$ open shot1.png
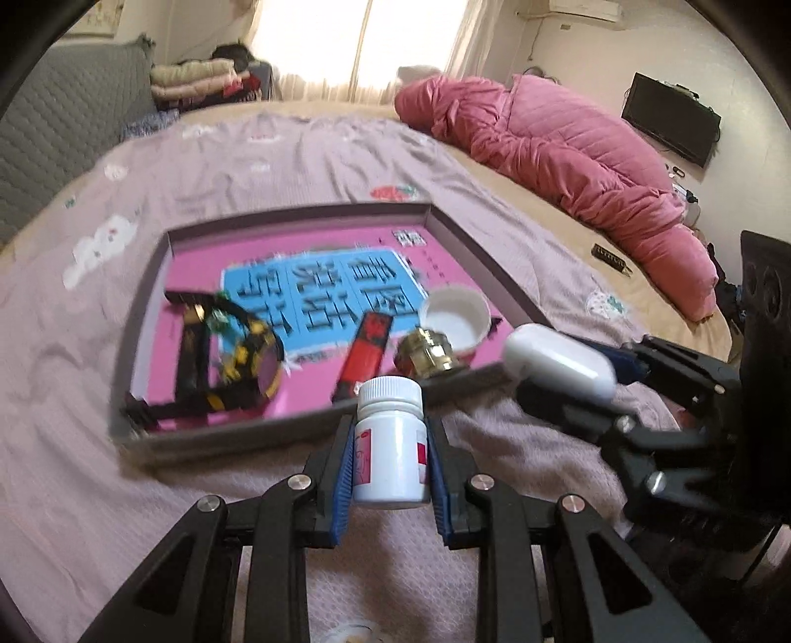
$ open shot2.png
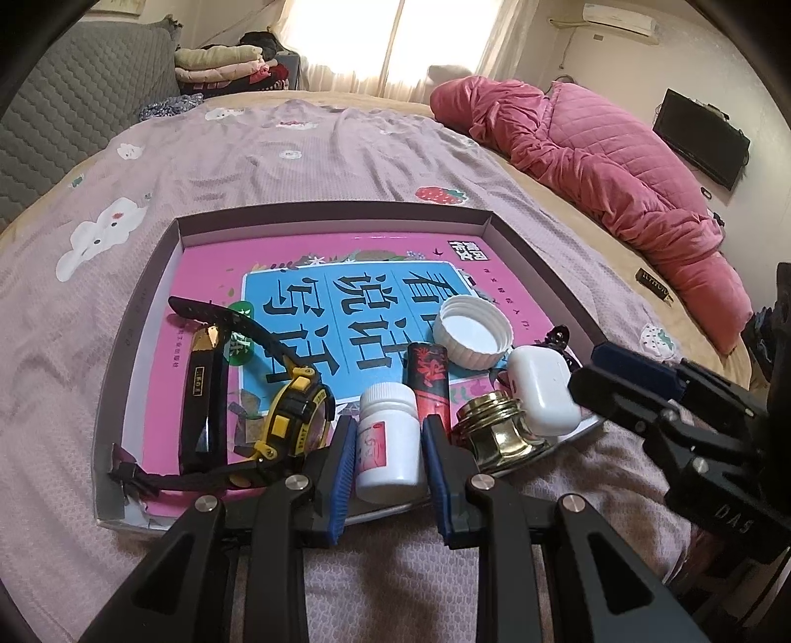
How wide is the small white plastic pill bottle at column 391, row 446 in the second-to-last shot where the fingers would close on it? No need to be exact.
~25 millimeters
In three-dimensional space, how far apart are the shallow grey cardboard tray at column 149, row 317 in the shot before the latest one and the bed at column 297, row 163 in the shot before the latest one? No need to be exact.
~383 millimeters
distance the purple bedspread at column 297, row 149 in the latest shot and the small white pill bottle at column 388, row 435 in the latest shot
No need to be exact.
~464 millimeters
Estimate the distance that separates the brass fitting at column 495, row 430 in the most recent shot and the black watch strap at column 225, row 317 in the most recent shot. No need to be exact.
~142 millimeters
